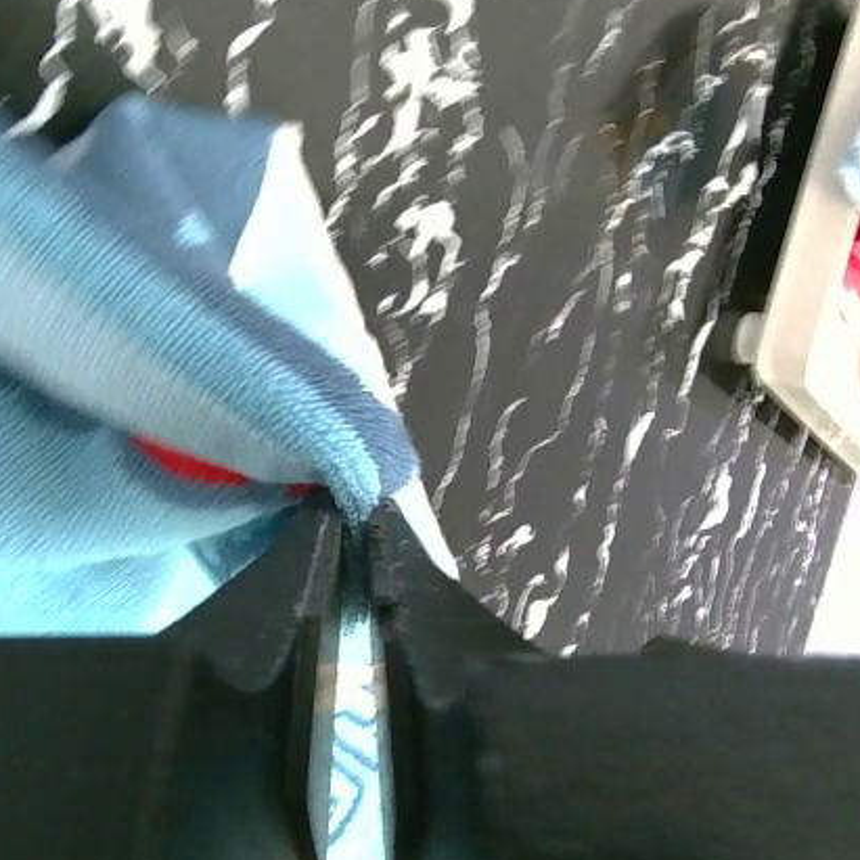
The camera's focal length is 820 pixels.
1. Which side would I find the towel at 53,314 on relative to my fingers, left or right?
left
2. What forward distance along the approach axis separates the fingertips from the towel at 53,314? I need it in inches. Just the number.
1
